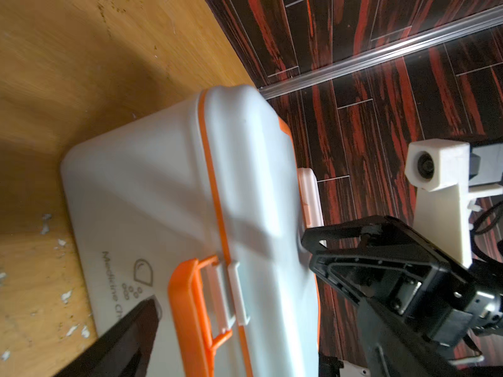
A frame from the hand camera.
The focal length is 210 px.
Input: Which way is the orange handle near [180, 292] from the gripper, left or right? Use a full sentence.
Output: The side of the gripper that the orange handle near [180, 292] is on is the left.
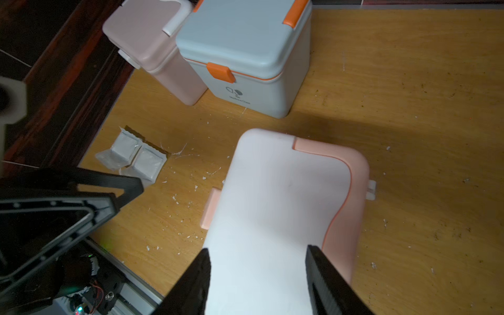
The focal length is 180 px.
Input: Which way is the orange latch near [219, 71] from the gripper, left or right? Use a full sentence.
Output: The side of the gripper that the orange latch near [219, 71] is on is the left.
